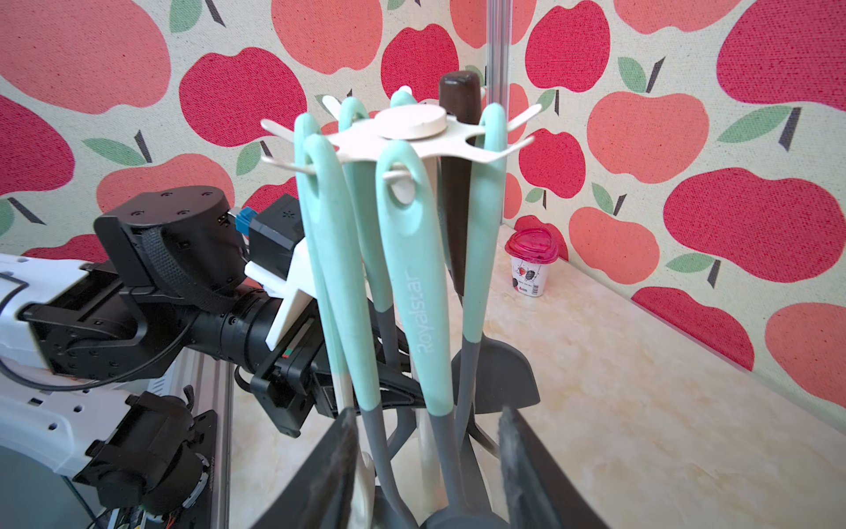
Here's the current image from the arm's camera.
width of the pink-lidded cup in scene - 0.085 meters
camera-to-pink-lidded cup distance - 0.558 meters
